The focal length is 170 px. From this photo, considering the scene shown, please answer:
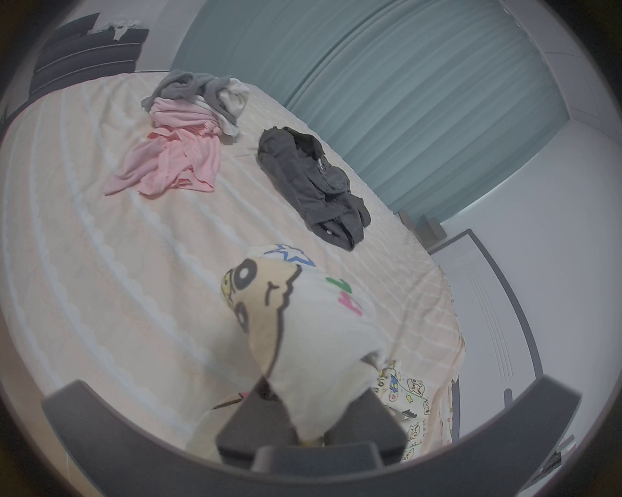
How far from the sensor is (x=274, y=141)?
0.36 meters

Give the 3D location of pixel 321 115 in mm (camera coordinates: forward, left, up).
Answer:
(1111, -89, 1052)

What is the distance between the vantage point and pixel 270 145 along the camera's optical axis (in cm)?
36.3

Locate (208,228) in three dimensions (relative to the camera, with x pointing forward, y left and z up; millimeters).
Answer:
(229, 153, 31)

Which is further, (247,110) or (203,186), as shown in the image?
(247,110)

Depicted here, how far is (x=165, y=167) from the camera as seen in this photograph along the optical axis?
0.672ft

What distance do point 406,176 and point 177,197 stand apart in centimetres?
154.6

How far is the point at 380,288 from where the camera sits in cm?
46.4

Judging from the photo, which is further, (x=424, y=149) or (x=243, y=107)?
(x=424, y=149)

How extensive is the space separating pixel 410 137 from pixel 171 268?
1567mm

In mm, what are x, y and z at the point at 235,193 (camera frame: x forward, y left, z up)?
(299, 144, 106)

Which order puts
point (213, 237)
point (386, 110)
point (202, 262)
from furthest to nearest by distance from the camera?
point (386, 110), point (213, 237), point (202, 262)

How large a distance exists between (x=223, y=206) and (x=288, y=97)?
1378 mm

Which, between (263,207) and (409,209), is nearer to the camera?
(263,207)

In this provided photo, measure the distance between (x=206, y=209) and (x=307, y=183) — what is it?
0.26m

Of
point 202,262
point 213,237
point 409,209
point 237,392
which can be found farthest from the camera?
point 409,209

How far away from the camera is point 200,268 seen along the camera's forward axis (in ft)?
0.64

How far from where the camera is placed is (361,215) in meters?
0.54

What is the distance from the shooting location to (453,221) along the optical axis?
4.175 ft

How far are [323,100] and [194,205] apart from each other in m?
1.37

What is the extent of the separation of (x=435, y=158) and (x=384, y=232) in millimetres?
964

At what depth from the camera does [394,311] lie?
451 millimetres

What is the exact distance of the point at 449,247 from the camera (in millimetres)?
1137
